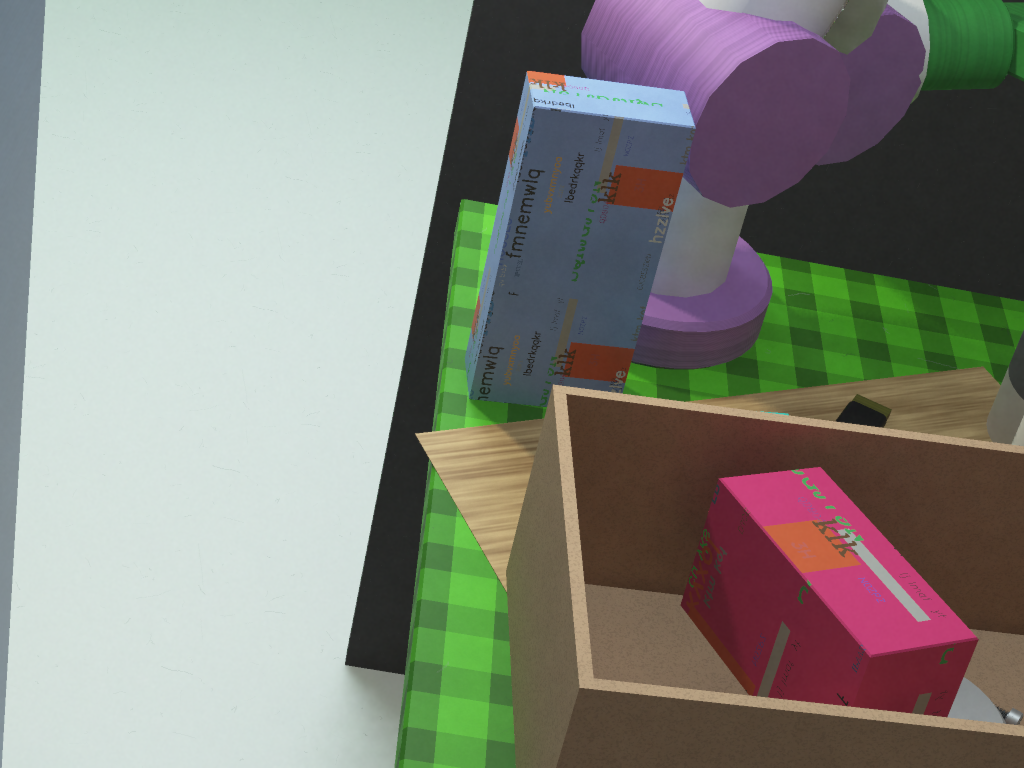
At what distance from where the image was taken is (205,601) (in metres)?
1.871

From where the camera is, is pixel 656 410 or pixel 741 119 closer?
pixel 656 410

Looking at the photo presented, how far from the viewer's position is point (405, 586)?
70.06 inches

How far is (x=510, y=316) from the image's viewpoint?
3.608ft

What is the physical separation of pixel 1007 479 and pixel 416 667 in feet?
0.999

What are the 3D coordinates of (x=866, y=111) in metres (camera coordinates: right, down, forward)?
(0.226, -0.173, 1.278)

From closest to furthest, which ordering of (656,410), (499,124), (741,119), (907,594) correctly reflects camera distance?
(907,594) → (656,410) → (741,119) → (499,124)

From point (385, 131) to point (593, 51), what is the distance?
4.913 ft

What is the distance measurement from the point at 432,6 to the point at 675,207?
1.865 m

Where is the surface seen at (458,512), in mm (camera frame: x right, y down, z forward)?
(-28, 67, 1053)

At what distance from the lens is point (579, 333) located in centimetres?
111.0

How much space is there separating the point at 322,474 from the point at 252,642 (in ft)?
0.850

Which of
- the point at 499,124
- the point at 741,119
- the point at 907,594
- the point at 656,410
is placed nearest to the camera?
the point at 907,594

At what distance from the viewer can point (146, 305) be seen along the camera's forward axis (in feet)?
7.302

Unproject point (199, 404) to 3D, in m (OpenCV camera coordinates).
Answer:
(-0.327, 0.021, 2.103)

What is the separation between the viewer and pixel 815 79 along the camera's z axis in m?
1.111

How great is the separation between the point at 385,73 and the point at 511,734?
1.930 m

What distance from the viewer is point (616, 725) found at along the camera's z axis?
31.72 inches

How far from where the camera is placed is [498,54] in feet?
4.825

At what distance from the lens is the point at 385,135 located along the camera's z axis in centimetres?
262.6

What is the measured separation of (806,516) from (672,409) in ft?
0.278

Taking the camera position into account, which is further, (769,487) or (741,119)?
(741,119)
